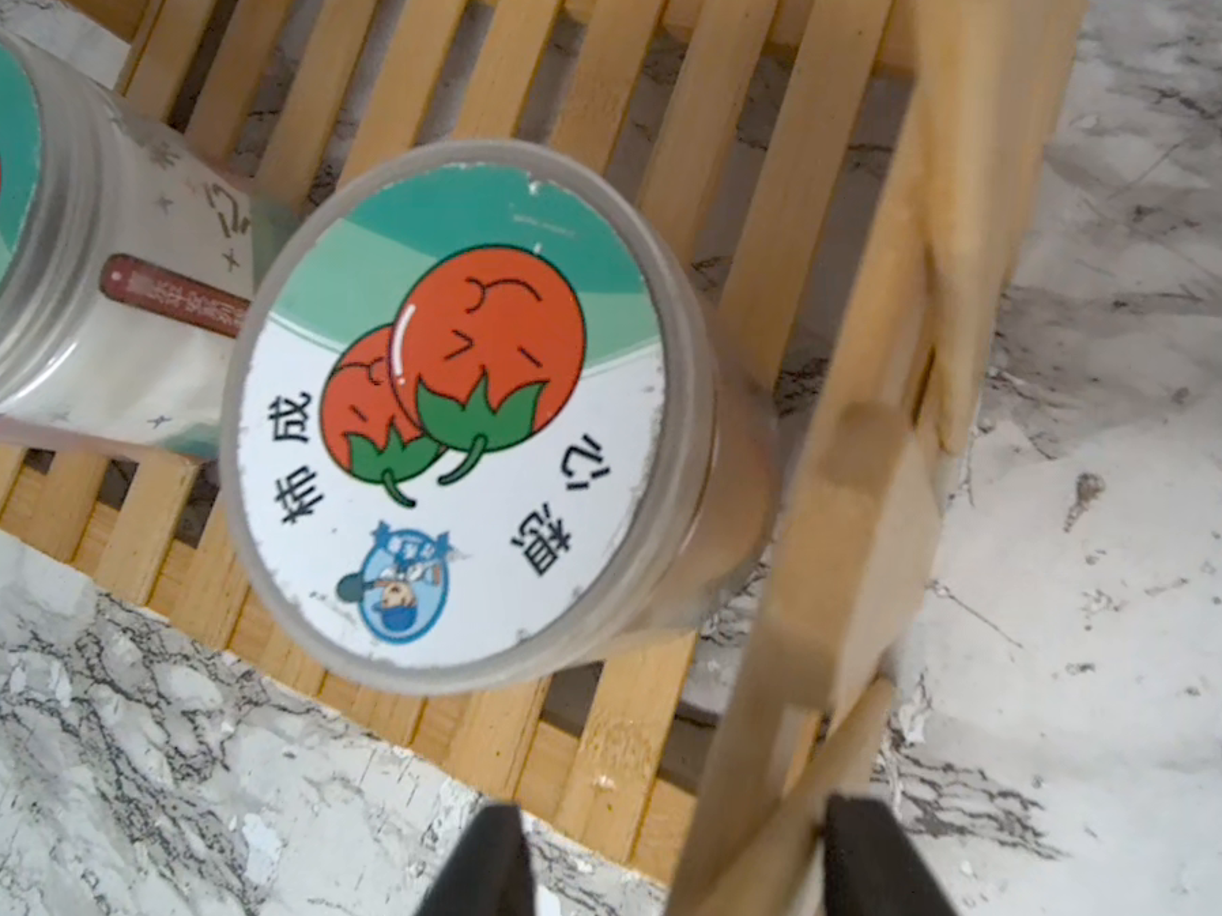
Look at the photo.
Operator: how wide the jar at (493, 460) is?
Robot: 8.3 cm.
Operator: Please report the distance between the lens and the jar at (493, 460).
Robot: 13.9 cm.
